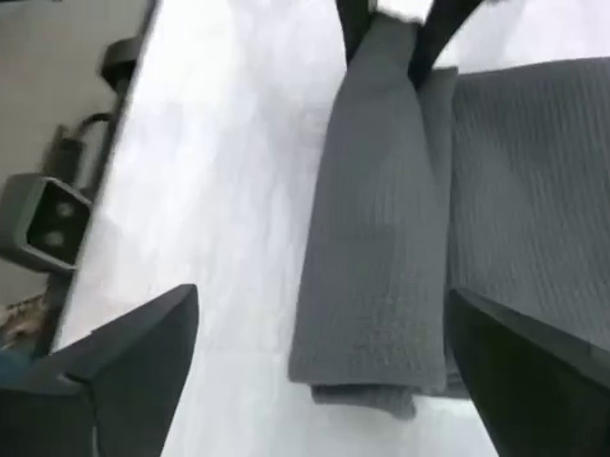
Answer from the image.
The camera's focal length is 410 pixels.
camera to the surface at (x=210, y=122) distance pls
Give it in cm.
27.1

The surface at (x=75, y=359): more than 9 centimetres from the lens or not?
no

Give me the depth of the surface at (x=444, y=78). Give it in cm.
23.1

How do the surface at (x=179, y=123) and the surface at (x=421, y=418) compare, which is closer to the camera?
surface at (x=421, y=418)

